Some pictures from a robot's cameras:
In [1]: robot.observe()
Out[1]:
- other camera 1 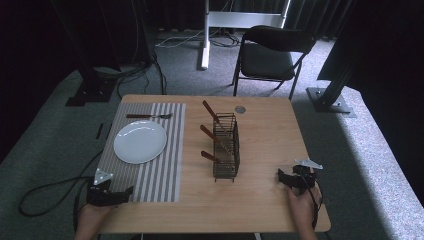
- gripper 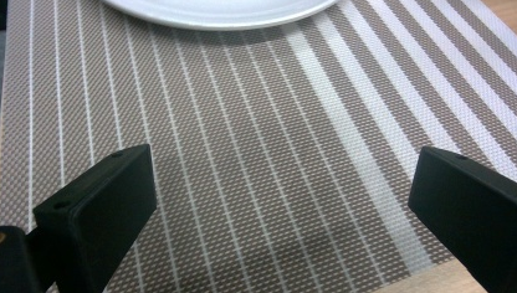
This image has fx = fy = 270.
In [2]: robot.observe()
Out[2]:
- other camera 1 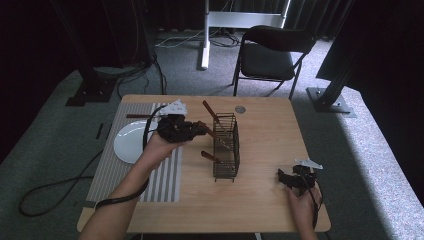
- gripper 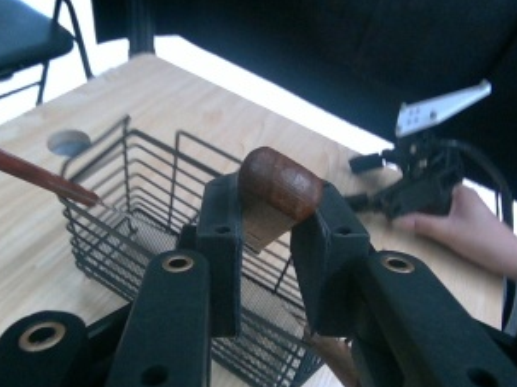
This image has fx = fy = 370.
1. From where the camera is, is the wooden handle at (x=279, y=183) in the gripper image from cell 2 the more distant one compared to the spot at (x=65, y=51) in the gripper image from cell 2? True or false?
False.
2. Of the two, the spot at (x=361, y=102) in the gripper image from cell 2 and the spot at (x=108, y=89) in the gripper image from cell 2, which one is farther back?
The spot at (x=361, y=102) in the gripper image from cell 2.
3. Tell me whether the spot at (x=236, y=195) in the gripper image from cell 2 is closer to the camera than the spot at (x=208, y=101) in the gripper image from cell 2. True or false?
True.
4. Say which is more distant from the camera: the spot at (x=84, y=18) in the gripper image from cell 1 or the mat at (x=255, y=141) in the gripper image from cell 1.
The spot at (x=84, y=18) in the gripper image from cell 1.
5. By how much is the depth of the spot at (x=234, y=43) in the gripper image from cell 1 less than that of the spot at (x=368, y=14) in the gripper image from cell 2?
39.6in.
